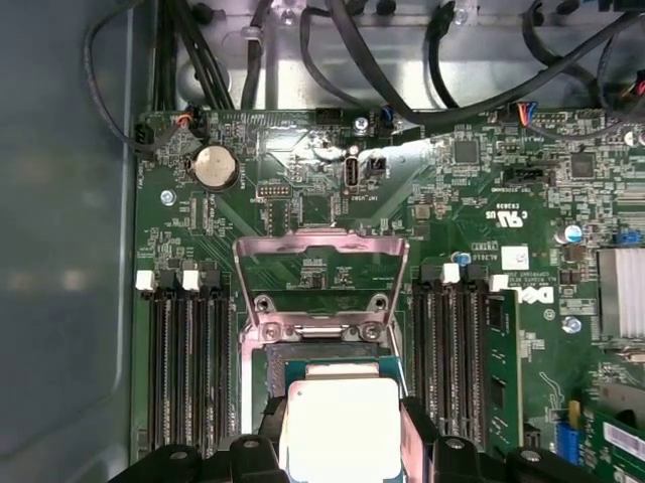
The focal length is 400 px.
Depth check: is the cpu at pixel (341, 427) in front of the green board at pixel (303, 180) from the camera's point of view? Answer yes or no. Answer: yes
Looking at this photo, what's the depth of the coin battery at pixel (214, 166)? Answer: ~191 mm
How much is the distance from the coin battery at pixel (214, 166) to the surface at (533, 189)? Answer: ~157 mm
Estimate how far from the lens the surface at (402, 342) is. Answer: ~190 mm
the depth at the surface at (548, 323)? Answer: ~193 mm
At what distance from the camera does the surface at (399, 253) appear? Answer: ~192 mm
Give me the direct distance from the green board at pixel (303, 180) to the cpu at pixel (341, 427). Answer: ~112 mm
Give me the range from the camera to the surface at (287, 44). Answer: ~216 mm
